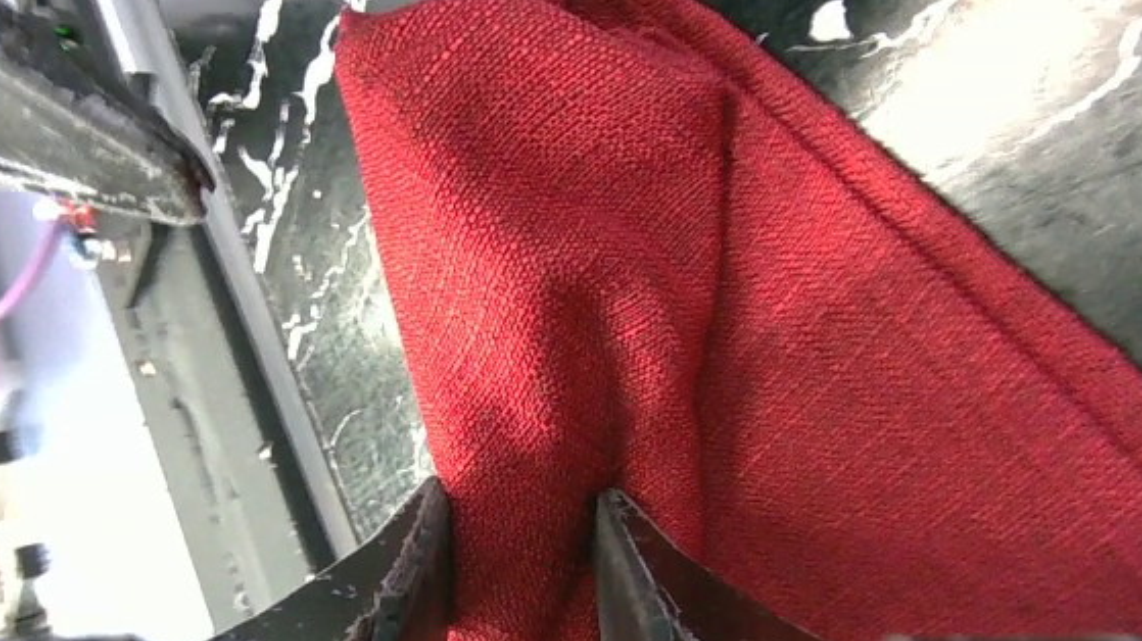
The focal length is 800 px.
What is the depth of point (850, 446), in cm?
12.4
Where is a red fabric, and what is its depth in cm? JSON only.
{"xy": [675, 286], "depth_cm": 12.8}
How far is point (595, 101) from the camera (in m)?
0.12
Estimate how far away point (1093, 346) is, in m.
0.10
